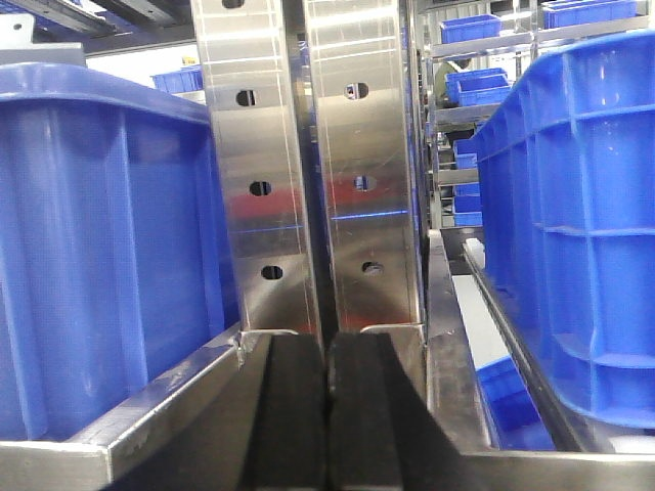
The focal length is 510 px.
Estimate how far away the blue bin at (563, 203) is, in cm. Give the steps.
True size ~ 17.2 cm
Edge pixels: (563, 49), (563, 401)
Apparent size = 401 - 49 = 352 px
Depth = focal length * true size / apparent size = 510 * 17.2 / 352 = 24.9 cm
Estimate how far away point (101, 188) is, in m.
0.250
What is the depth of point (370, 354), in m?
0.103
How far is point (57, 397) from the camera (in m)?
0.247
